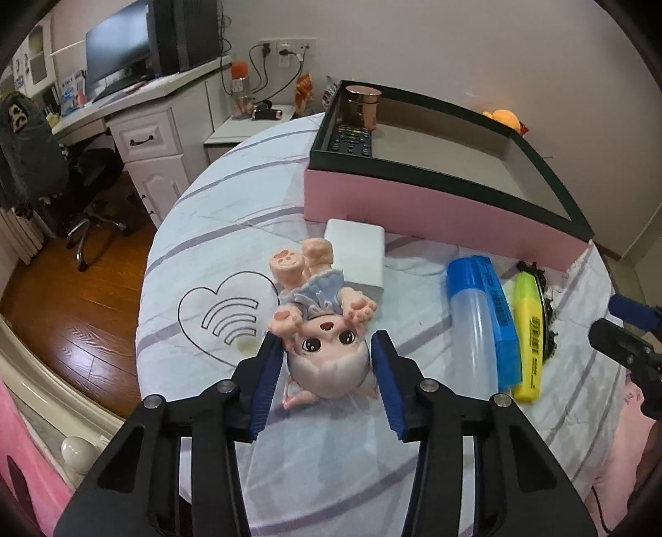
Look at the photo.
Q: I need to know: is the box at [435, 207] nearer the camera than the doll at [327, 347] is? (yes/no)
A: no
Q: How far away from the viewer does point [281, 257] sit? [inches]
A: about 4.4 inches
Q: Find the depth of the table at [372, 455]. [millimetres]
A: about 101 millimetres
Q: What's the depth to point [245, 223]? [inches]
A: about 7.1 inches
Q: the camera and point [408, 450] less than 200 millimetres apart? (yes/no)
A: yes
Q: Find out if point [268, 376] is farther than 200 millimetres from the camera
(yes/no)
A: no
